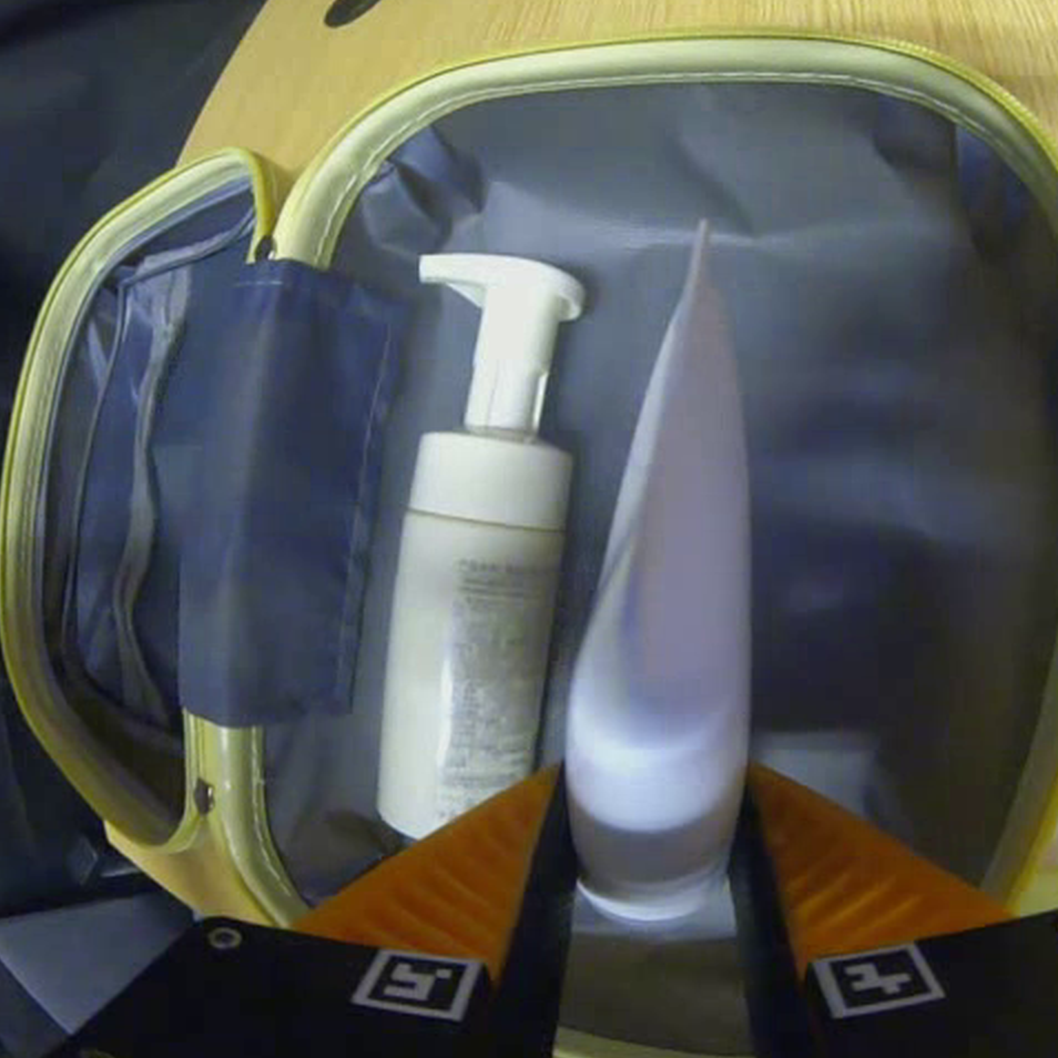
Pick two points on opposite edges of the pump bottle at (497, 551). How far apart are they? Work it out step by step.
Real span ≈ 4.4 cm
Opposite edges: (400, 543), (562, 557)
Apparent span = sqrt((562 - 400)^2 + (557 - 543)^2) = 163 px
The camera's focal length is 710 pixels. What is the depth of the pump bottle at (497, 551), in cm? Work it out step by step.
Depth = focal length * real span / apparent span = 710 * 4.4 / 163 = 19.2 cm
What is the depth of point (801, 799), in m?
0.120
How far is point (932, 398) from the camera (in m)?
0.172
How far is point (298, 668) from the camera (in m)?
0.189
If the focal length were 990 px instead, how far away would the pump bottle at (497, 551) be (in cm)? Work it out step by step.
Depth = focal length * real span / apparent span = 990 * 4.4 / 163 = 26.7 cm
